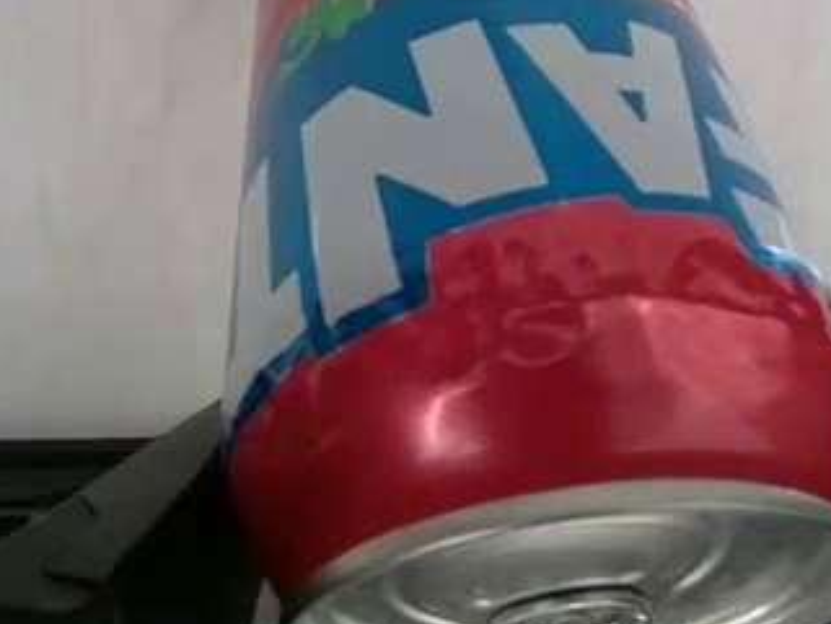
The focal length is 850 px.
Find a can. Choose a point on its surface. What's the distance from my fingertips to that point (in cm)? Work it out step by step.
Where the fingertips would meet: pixel (523, 442), depth ≈ 10.9 cm
Can: pixel (544, 402), depth ≈ 6.3 cm
Ahead = object depth - fingertip depth = 6.3 - 10.9 = -4.6 cm
Right of the fingertips ≈ -0.3 cm
Down from the fingertips ≈ -1.1 cm
Distance = sqrt(ahead^2 + right^2 + down^2) = sqrt((-4.6)^2 + (-0.3)^2 + (-1.1)^2) = 4.7 cm
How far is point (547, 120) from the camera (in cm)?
7.5
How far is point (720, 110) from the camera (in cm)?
8.5
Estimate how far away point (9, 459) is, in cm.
26.5
